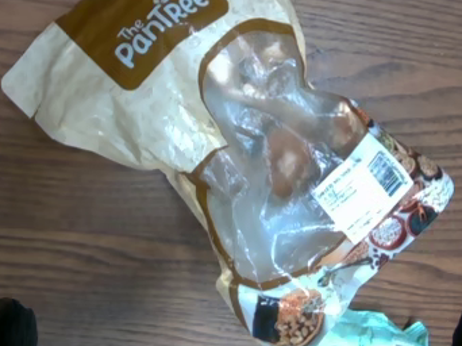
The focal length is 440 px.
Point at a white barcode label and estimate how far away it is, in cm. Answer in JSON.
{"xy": [364, 188], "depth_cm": 23.2}
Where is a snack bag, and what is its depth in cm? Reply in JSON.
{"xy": [156, 80], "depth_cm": 19.9}
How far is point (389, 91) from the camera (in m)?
0.271
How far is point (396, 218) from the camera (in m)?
0.243
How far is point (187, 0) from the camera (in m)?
0.206
